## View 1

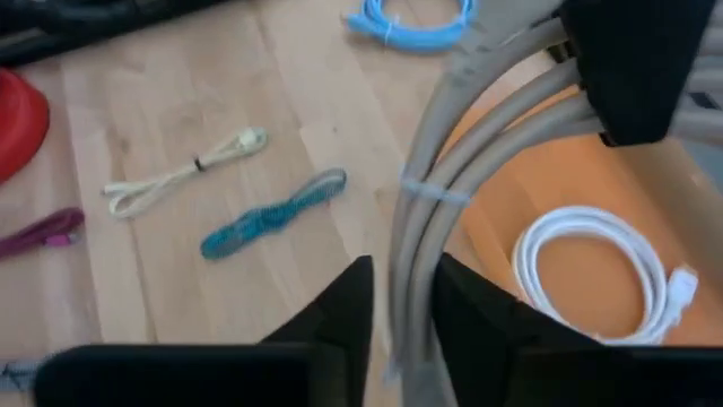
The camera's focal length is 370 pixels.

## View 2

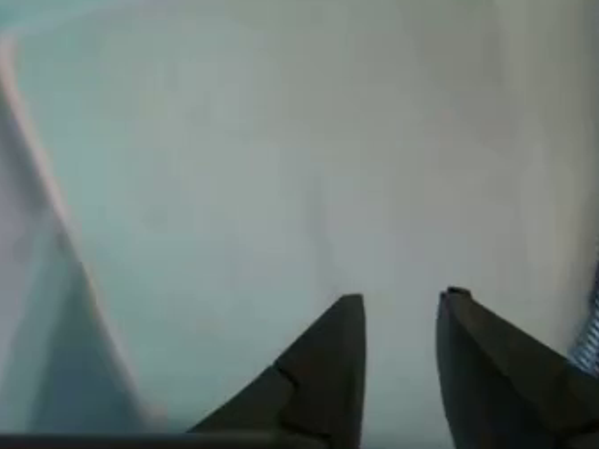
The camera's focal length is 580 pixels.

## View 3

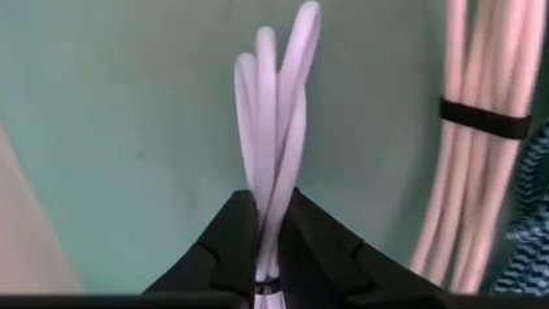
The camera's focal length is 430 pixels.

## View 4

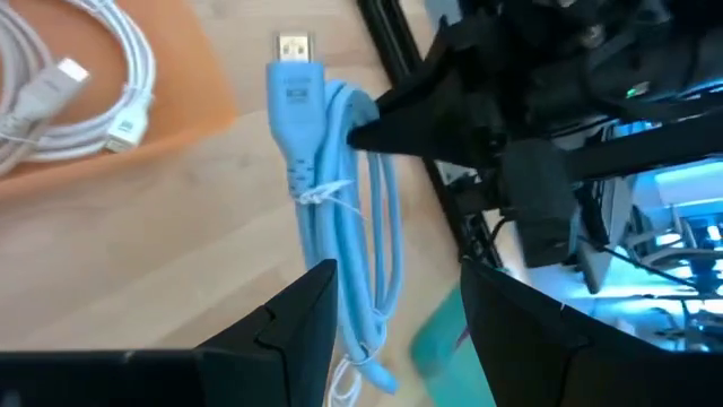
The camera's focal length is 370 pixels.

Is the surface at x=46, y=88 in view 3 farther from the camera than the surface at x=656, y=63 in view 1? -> yes
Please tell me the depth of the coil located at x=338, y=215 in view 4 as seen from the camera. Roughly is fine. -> 138 millimeters
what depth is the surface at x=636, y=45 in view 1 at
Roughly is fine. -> 76 millimeters
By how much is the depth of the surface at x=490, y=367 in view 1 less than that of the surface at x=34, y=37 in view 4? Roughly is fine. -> 157 millimeters
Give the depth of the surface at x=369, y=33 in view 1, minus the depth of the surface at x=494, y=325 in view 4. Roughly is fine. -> 343 millimeters
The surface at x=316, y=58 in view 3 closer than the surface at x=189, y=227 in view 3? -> yes
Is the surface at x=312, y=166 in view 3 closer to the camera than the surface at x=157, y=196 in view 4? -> yes
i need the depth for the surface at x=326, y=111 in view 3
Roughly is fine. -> 111 millimeters
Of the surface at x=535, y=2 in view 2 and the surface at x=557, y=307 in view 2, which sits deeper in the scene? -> the surface at x=557, y=307 in view 2
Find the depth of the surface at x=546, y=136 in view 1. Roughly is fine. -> 89 millimeters
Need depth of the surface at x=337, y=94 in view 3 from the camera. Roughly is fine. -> 109 millimeters
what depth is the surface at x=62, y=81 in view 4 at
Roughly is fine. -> 215 millimeters
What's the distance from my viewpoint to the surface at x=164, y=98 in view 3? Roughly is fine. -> 114 millimeters
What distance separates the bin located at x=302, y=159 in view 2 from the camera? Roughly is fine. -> 182 millimeters
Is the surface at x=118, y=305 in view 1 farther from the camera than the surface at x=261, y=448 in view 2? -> yes
